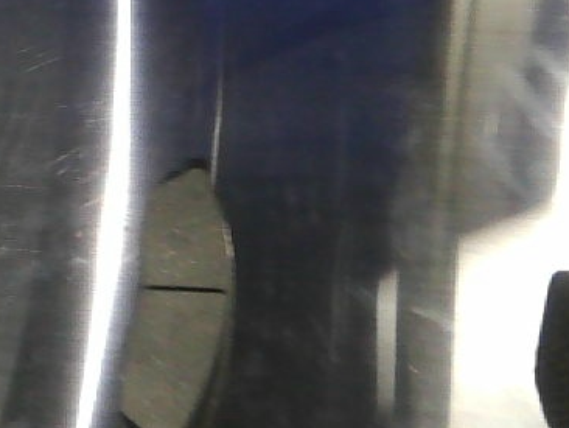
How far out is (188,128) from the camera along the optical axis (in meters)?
0.318

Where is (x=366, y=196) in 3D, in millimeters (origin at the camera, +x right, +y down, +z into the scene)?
(32, -7, 304)

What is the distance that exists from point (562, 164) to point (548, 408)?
20.6 centimetres

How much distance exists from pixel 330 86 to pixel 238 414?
13.7 centimetres

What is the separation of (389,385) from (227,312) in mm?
63

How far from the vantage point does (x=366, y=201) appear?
0.303 m

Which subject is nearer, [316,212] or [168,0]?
[316,212]

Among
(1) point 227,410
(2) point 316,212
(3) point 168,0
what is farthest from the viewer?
(3) point 168,0

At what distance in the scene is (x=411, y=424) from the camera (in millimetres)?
273

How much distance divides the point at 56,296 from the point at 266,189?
9.0 centimetres

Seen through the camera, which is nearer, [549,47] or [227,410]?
[227,410]

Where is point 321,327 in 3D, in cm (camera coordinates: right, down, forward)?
(1.3, 4.1, 28.6)

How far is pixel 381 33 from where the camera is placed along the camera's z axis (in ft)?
1.088

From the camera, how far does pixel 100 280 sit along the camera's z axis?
11.61 inches

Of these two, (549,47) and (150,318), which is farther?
(549,47)

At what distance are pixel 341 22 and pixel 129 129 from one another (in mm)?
104

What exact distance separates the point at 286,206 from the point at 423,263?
0.186ft

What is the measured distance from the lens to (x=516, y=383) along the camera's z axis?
0.905 ft

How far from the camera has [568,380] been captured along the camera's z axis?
109 millimetres

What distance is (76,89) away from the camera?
326 mm

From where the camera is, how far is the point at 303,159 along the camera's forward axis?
0.310 meters

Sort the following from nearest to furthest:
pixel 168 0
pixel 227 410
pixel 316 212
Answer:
pixel 227 410, pixel 316 212, pixel 168 0

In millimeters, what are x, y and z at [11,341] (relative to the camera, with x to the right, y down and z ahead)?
(-101, 47, 288)
